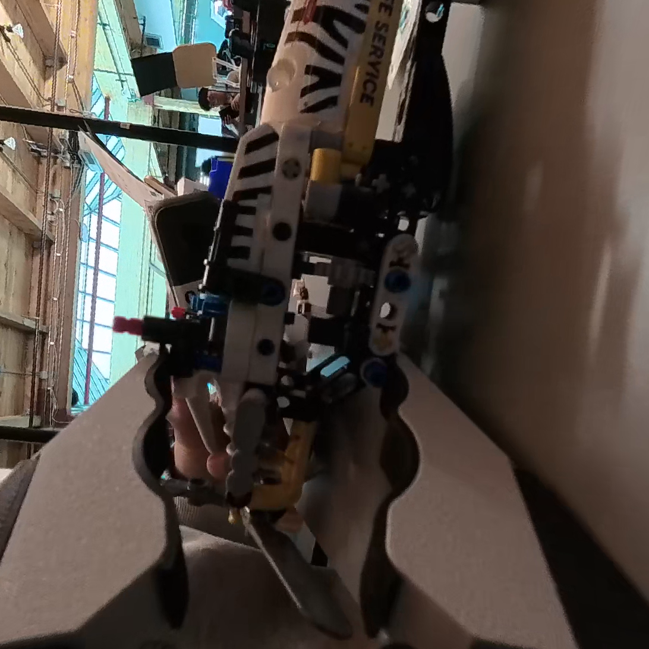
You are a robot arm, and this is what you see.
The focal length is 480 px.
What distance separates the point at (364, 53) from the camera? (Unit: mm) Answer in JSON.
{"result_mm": 122}

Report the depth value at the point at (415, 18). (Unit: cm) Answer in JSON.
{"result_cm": 13.9}

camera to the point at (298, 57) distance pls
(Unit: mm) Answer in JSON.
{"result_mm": 125}

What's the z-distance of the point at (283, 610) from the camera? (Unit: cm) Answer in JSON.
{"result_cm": 21.4}

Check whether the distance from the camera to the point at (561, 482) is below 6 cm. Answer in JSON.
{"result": false}

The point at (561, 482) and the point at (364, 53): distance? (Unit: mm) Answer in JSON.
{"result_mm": 102}

